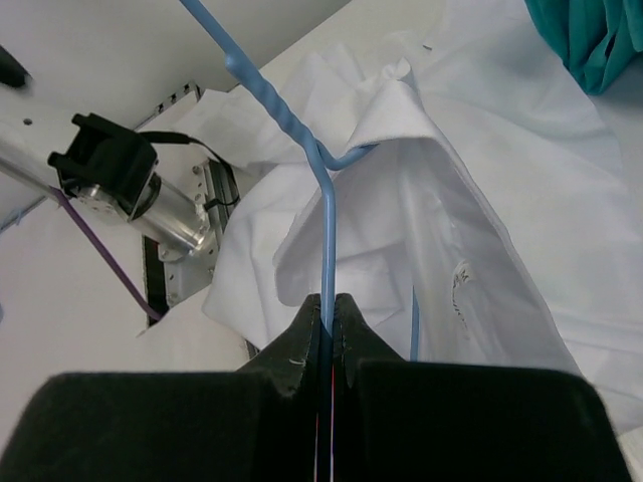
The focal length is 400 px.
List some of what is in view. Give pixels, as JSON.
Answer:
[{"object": "thin pale-blue wire hanger", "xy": [327, 231]}]

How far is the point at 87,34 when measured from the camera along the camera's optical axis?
61.1 centimetres

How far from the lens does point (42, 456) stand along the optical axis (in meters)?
0.030

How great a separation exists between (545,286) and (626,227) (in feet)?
0.227

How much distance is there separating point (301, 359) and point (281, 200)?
273 mm

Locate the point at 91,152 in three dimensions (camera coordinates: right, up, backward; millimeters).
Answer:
(-218, 85, -364)

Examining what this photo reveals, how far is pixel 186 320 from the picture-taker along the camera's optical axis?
0.430 meters

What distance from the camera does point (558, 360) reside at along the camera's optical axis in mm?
171

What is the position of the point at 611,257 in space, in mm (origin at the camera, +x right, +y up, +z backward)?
(197, -10, -270)

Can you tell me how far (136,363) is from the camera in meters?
0.437

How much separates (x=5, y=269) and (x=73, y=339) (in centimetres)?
31.8

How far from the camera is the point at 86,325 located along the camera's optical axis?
0.513m

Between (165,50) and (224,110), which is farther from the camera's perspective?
(165,50)

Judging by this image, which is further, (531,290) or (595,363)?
(595,363)

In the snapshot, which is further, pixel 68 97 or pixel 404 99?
pixel 68 97

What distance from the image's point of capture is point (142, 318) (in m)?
0.468

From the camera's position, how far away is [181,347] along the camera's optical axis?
1.364 feet

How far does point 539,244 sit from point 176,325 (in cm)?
36.5
